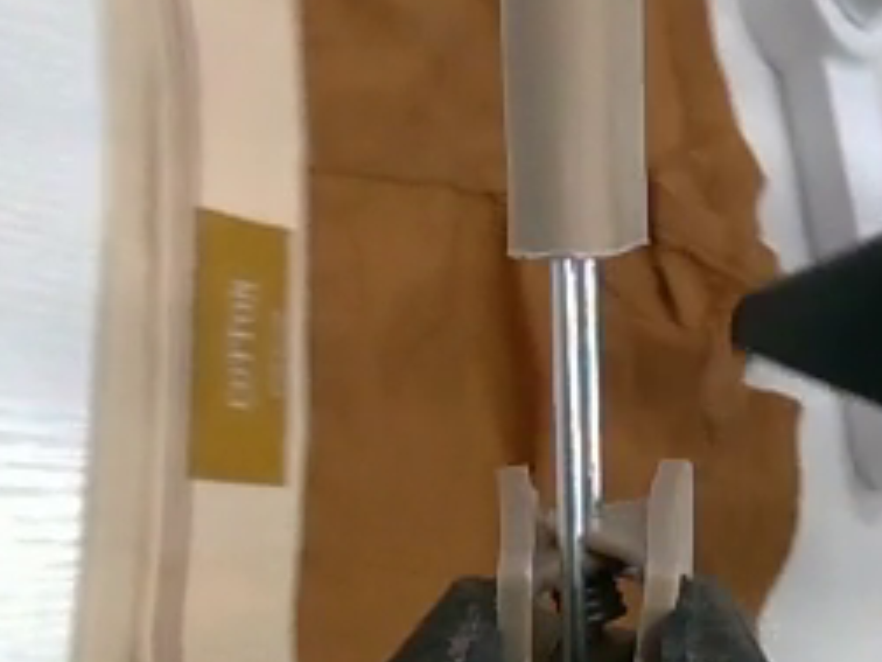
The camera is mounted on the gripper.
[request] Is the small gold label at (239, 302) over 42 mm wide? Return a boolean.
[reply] false
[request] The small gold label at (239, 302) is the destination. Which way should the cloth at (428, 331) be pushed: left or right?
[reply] left
